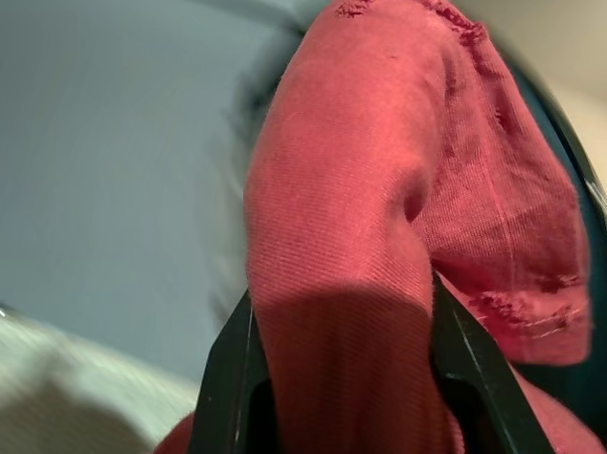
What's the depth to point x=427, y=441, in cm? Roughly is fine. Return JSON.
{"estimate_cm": 7}
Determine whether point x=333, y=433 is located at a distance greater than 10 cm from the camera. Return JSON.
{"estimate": false}
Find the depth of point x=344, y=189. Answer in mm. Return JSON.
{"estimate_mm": 79}
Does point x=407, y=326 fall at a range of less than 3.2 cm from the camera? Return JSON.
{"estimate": false}
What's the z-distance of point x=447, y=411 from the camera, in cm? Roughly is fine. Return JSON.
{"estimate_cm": 7}
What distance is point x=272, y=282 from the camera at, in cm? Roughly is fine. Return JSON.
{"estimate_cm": 8}
